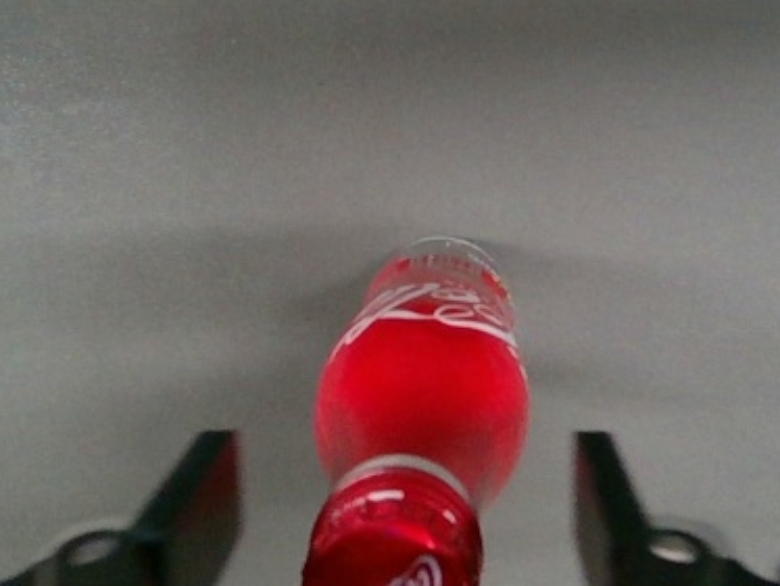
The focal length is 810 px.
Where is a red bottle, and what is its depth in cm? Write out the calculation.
Location: (424, 386)
Endpoints: (319, 452), (512, 468)
Apparent size = sqrt((512 - 319)**2 + (468 - 452)**2) = 194 px
Real size ~ 4.1 cm
Depth = focal length * real size / apparent size = 810 * 4.1 / 194 = 17.1 cm
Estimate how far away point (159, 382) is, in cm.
29.8
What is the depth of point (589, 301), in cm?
29.2
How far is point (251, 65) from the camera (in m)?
0.287
